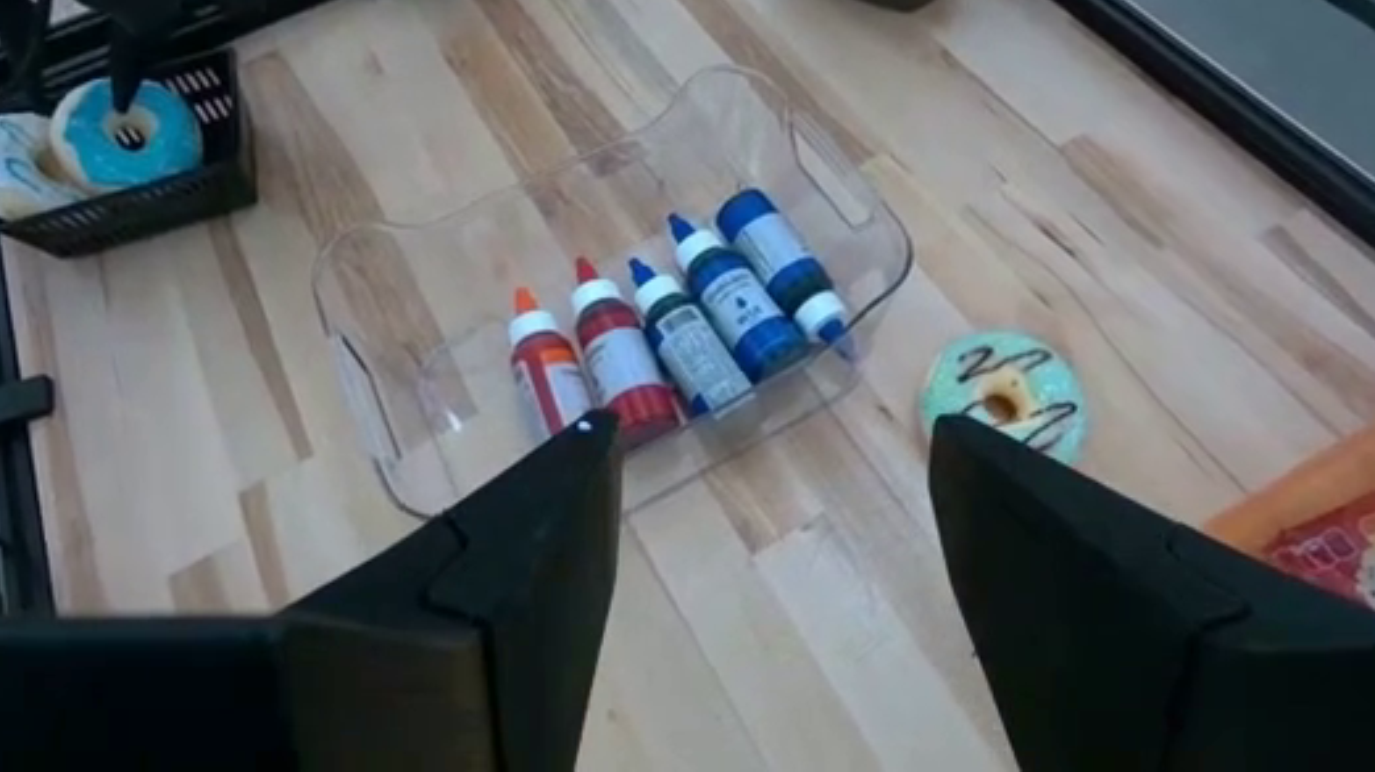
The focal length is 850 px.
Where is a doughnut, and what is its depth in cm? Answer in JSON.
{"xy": [999, 380], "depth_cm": 43.9}
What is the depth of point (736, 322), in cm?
45.9
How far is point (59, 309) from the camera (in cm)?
54.1
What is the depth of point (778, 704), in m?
0.39
